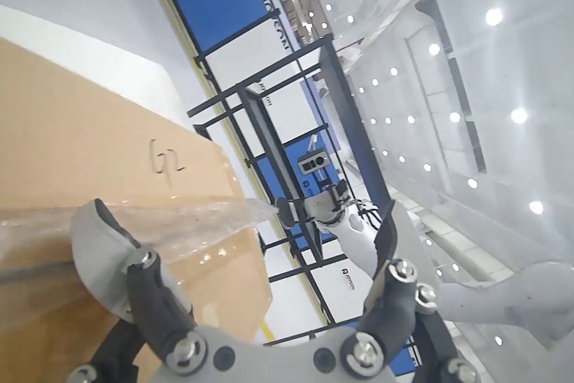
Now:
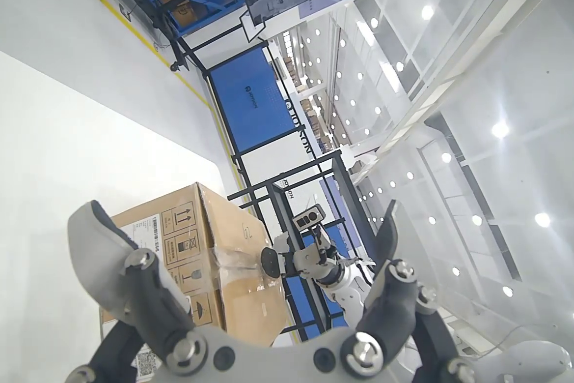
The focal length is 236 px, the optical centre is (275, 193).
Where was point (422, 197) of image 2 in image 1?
[403, 96]
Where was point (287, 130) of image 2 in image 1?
[259, 18]
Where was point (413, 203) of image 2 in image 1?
[394, 103]
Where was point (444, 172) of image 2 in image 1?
[430, 66]
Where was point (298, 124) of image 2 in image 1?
[271, 9]
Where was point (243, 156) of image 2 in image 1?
[208, 57]
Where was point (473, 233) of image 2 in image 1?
[449, 130]
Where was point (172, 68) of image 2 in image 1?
out of view
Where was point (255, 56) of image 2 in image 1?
out of view
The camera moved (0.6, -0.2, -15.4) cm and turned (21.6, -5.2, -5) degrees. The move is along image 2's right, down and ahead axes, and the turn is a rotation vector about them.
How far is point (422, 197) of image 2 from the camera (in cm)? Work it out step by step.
In image 1: (403, 96)
Lens distortion: small
Without the rotation = (403, 96) rotated by (-21.6, 5.2, 5) degrees = (426, 199)
Shift in x = 426 - 422 = 4 px, too small to triangulate
Depth ≈ 542.6 cm
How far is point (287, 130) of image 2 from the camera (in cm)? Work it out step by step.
In image 1: (259, 18)
Lens distortion: small
Without the rotation = (259, 18) rotated by (-21.6, 5.2, 5) degrees = (291, 130)
Shift in x = 291 - 287 = 4 px, too small to triangulate
Depth ≈ 333.0 cm
